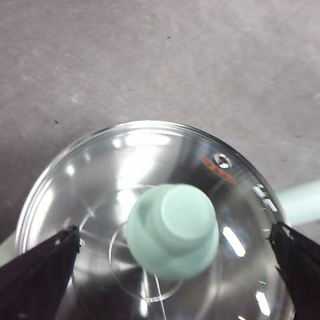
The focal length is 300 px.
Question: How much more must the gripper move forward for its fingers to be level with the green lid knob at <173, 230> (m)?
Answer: 0.010m

